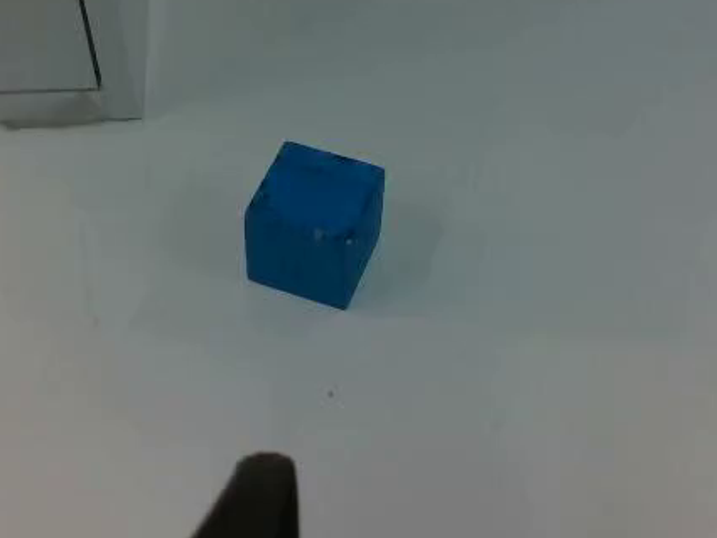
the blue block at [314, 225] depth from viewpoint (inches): 17.4
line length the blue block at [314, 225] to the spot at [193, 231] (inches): 3.4
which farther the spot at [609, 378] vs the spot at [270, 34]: spot at [270, 34]
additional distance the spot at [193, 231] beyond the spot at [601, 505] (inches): 3.3
